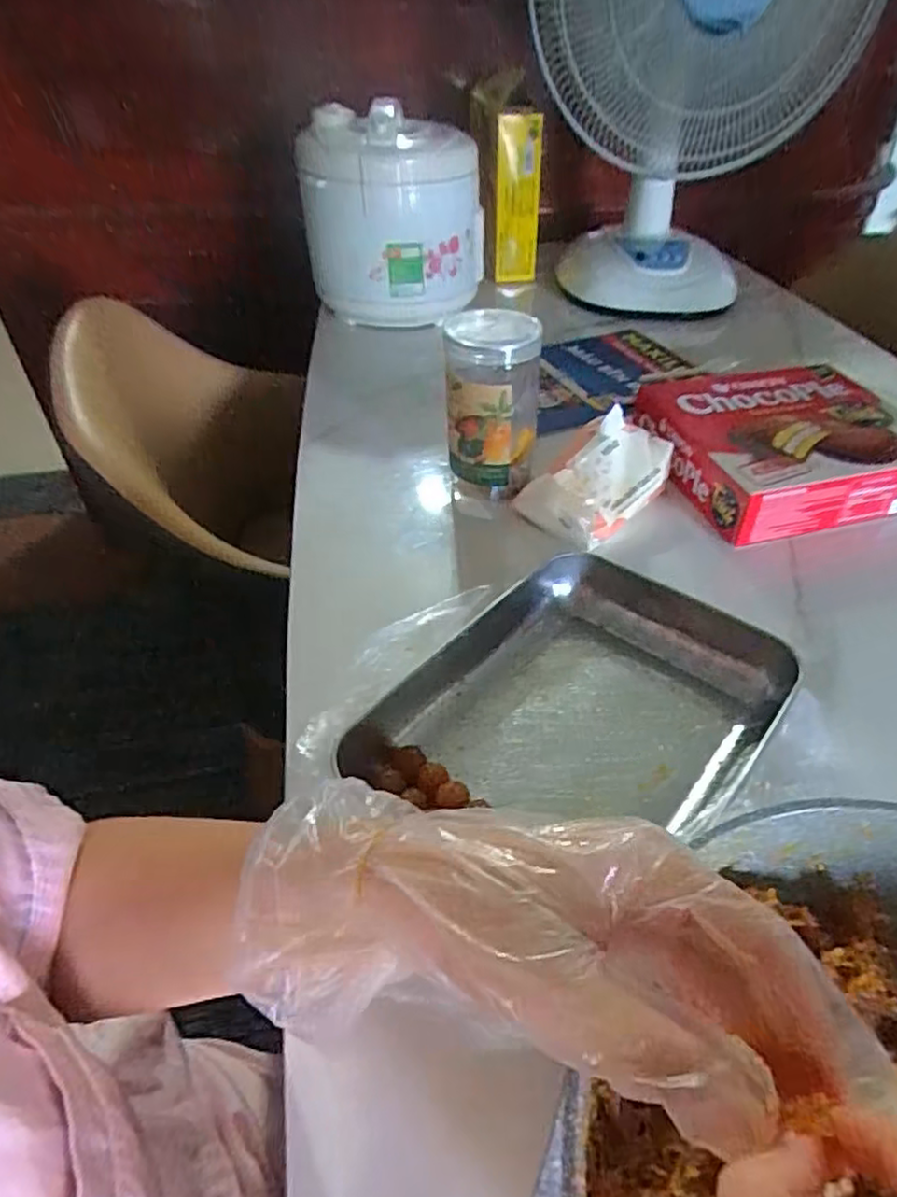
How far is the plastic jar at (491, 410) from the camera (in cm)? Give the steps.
Edge pixels: (484, 308), (484, 513)
Physical span ≈ 19.0 cm
Span in the image = 513 − 308 = 205 px
Focal length ≈ 680 px
Depth = focal length × physical span ÷ span in the image = 680 × 19.0 ÷ 205 = 63.0 cm
